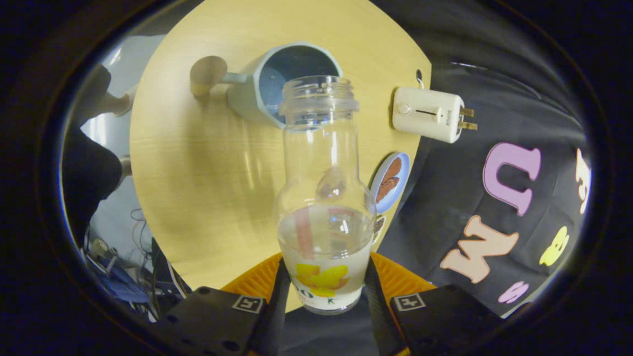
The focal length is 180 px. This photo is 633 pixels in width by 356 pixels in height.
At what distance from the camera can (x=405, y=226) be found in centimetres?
83.8

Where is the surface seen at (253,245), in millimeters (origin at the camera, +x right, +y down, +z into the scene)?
(-123, 146, 309)

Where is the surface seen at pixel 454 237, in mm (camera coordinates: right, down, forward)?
(646, 319, 624)

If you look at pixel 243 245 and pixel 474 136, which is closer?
pixel 243 245

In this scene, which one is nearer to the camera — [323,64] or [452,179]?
[323,64]

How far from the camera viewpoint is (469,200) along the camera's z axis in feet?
1.961

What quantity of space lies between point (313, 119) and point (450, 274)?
3.320ft

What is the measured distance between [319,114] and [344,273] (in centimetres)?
10.3

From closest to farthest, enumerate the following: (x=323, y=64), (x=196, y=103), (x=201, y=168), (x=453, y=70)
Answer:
(x=323, y=64)
(x=196, y=103)
(x=201, y=168)
(x=453, y=70)

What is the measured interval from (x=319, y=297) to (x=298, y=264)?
42mm

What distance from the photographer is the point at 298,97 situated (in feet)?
0.269

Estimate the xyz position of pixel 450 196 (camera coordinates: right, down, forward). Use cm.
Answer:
(62.4, 9.5, 67.7)

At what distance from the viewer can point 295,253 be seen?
3.76 inches

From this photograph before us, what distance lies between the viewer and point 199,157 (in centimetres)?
19.8

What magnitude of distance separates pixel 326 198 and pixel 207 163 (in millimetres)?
193

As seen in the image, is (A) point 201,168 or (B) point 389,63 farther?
(B) point 389,63

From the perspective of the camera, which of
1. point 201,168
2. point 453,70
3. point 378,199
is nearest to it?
point 201,168

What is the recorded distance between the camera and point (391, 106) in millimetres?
403

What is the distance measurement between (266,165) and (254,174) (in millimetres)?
23

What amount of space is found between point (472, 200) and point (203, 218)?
94.5 cm

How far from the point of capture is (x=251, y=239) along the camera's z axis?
0.300 meters

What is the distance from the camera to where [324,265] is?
9.1 cm

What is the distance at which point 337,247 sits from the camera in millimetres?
89
